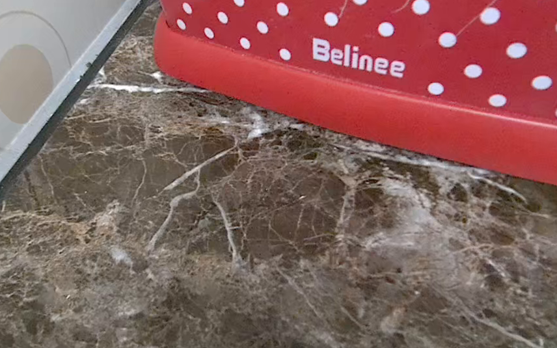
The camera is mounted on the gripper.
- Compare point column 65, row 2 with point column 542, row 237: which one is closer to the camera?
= point column 542, row 237
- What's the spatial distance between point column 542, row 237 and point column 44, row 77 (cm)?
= 34.7
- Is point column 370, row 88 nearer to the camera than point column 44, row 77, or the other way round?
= point column 370, row 88
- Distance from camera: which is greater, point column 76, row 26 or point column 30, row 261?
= point column 76, row 26
